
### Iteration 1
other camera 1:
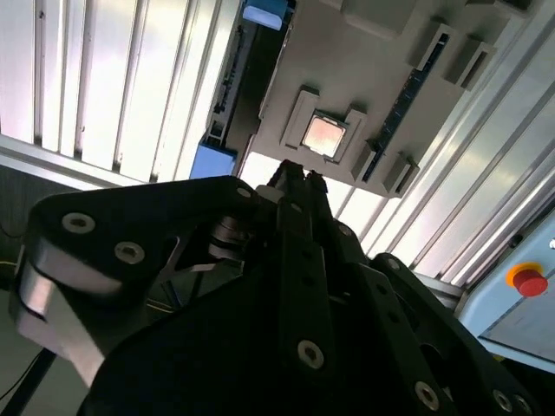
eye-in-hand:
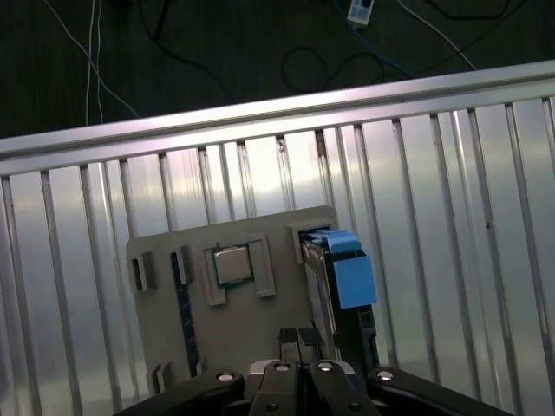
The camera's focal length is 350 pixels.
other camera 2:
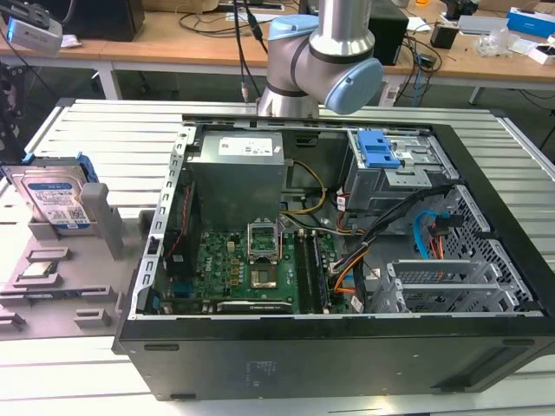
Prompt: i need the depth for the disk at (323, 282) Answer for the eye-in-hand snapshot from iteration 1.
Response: ~20.7 centimetres


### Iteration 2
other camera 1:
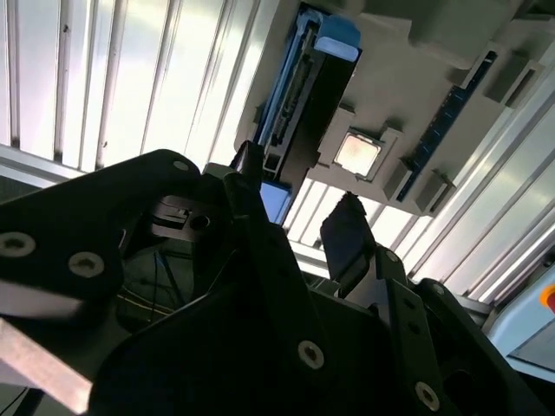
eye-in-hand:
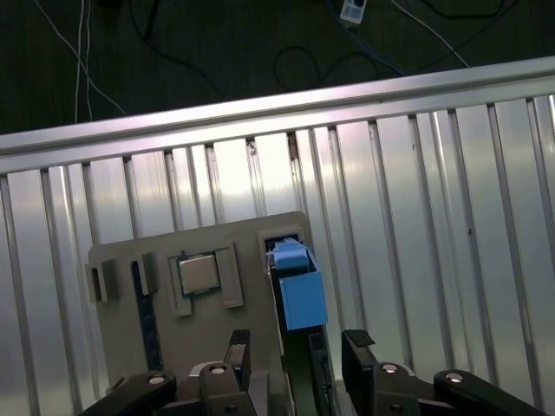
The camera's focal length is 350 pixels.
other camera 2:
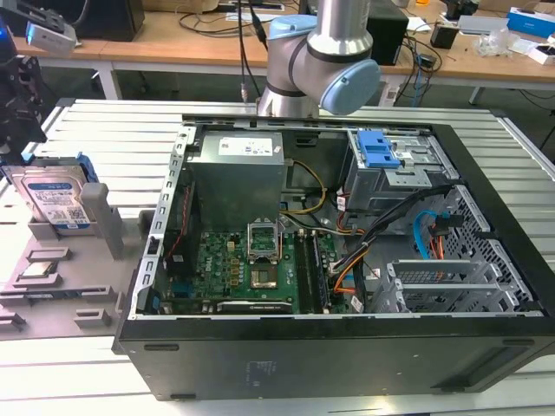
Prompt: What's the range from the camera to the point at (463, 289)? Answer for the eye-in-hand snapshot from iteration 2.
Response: ~33.4 centimetres

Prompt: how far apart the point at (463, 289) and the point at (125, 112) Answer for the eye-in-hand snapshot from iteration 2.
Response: ~117.1 centimetres

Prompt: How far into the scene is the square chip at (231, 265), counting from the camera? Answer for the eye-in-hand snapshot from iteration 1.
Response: ~32.7 centimetres

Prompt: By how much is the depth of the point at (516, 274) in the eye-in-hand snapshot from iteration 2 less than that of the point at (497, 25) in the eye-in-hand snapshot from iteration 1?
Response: 88.8 centimetres

